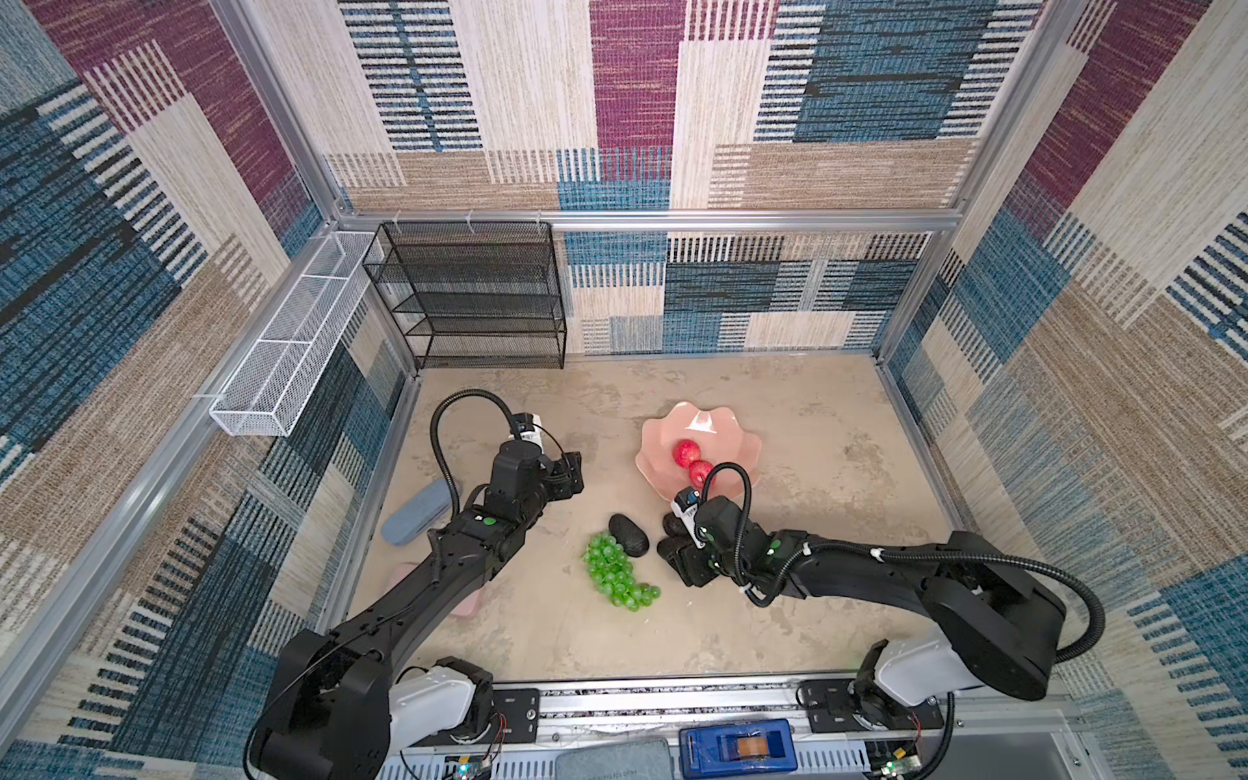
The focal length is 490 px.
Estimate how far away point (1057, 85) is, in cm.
75.5
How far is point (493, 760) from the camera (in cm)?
71.9
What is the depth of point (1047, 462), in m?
0.79
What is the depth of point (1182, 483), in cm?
59.3
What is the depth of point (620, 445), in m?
1.07
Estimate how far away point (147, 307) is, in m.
0.58
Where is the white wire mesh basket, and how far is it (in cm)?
(264, 392), 71.8 cm
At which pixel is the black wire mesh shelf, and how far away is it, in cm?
(467, 294), 112.3 cm
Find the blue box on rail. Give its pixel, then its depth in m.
(764, 746), 0.673 m
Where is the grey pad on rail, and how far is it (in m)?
(650, 759), 0.688 m
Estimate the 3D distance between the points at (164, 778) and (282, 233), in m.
0.77
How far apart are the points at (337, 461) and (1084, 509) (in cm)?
126.0
